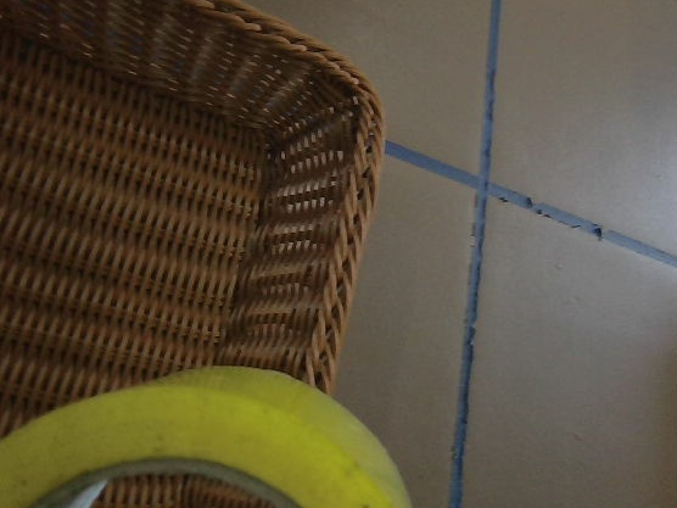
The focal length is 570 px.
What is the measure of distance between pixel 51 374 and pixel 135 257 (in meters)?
0.065

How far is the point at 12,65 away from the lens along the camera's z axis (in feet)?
0.895

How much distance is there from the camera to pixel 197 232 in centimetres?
29.9

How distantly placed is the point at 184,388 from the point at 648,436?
45.8 cm

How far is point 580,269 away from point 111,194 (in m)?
0.345

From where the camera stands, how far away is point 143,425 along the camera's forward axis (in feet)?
0.342

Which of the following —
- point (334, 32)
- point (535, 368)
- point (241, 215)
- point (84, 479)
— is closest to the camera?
point (84, 479)

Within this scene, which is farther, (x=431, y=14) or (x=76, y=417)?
(x=431, y=14)

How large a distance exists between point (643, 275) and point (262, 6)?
1.230ft

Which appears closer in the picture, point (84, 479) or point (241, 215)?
point (84, 479)

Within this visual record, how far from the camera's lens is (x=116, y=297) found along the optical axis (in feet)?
0.913

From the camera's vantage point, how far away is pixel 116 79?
0.295 meters

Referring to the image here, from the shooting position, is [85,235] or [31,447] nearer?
[31,447]

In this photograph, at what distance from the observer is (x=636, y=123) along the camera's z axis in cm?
50.8

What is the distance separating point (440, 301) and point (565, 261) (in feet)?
0.419

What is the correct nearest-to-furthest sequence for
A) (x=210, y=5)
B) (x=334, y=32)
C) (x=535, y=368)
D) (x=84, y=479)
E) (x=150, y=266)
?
(x=84, y=479) < (x=210, y=5) < (x=150, y=266) < (x=334, y=32) < (x=535, y=368)

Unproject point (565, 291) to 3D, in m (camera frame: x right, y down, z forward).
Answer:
(0.175, 0.029, 0.432)

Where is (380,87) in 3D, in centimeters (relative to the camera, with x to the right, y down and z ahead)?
(2.8, -11.3, 38.1)

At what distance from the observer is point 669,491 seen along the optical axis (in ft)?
1.475

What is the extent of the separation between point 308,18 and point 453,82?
0.386 ft

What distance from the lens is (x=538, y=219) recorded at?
43.1 centimetres

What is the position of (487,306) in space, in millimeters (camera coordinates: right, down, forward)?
(105, 37, 395)

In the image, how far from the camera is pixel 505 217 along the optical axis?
0.416 m
